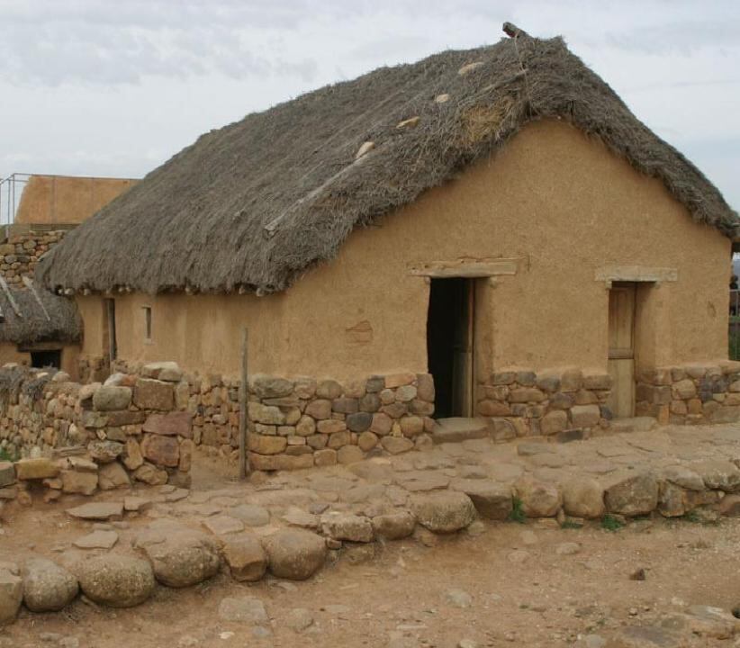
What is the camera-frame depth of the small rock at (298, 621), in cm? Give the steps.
Edge pixels: (286, 620), (314, 620)
Actual size parallel to the image plane ≈ 18.9 cm
Apparent size = 314 - 286 = 28 px
Focal length ≈ 980 px
Depth = focal length × actual size / apparent size = 980 × 18.9 / 28 = 661.5 cm
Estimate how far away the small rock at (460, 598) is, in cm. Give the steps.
Edge pixels: (447, 592), (471, 604)
Actual size parallel to the image plane ≈ 19.6 cm
Apparent size = √((471 - 447)² + (604 - 592)²) = 27 px
Depth = focal length × actual size / apparent size = 980 × 19.6 / 27 = 711.4 cm
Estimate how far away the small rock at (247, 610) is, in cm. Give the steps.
Edge pixels: (218, 608), (268, 615)
Actual size parallel to the image plane ≈ 34.9 cm
Apparent size = √((268 - 218)² + (615 - 608)²) = 50 px
Depth = focal length × actual size / apparent size = 980 × 34.9 / 50 = 684.0 cm
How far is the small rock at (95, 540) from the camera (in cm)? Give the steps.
Edge pixels: (73, 542), (117, 540)
Actual size parallel to the image plane ≈ 32.0 cm
Apparent size = √((117 - 73)² + (542 - 540)²) = 44 px
Depth = focal length × actual size / apparent size = 980 × 32.0 / 44 = 712.7 cm
